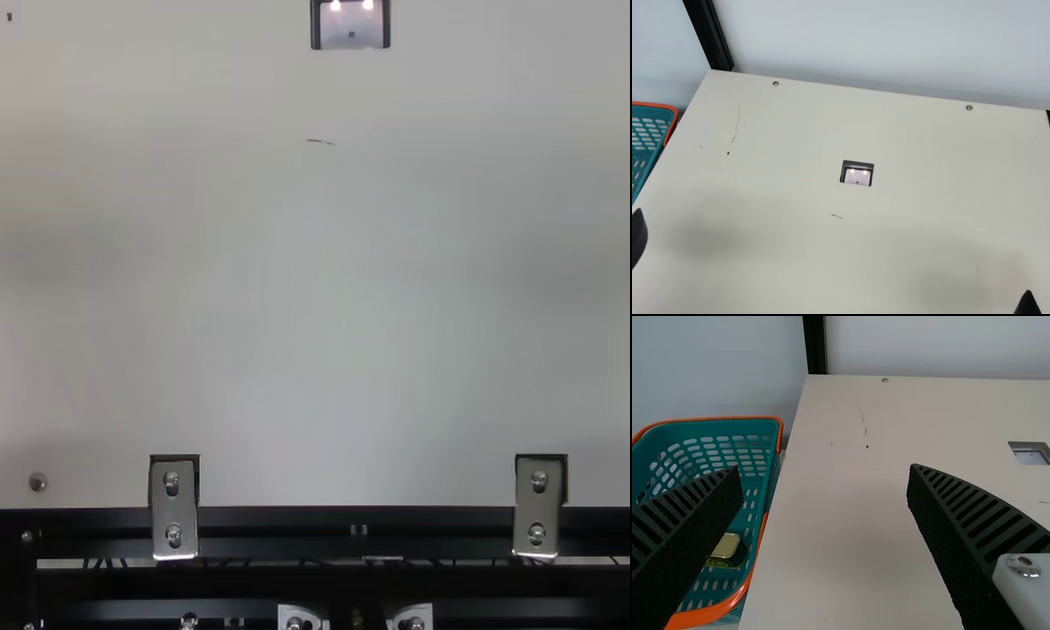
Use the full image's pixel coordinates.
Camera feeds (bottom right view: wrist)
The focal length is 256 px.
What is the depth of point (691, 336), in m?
0.554
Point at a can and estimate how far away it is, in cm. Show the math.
Position in the image: (731, 548)
Edges: (720, 567), (740, 538)
Span in the image = √((740 - 720)² + (567 - 538)²) = 35 px
True span ≈ 6.9 cm
Distance from the camera = focal length × true span / span in the image = 256 × 6.9 / 35 = 50.5 cm
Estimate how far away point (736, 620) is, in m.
0.348
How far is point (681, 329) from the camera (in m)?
0.545
